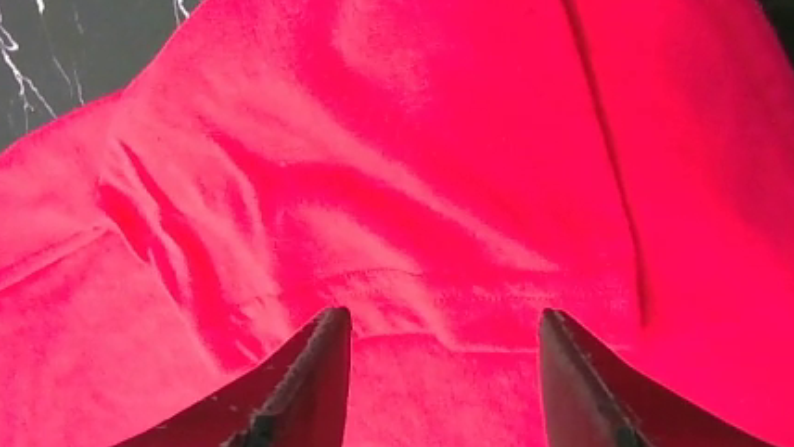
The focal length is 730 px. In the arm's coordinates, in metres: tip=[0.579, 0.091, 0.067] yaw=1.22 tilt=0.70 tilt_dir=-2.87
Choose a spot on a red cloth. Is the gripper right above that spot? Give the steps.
Red cloth: pixel (494, 89)
Where the gripper would land: (519, 253)
Gap right in the image ≈ -0.007 m
Gap up in the image ≈ 0.041 m
Image right, in the arm's axes = (cos(yaw), sin(yaw)) = (cos(1.22), sin(1.22)) = (0.344, 0.939)
Image up, in the arm's axes = (-sin(yaw), cos(yaw)) = (-0.939, 0.344)
Move = gap right · image right + gap up · image up = -0.007 · (0.344, 0.939) + 0.041 · (-0.939, 0.344) = (-0.041, 0.008) m
Goal = tip + move = (0.579, 0.091) + (-0.041, 0.008) = (0.538, 0.099) m
Distance to move = √((-0.041)² + 0.008²) = 0.042 m
Lined up (within 0.02 m)? 0.042 ≥ 0.02, so no
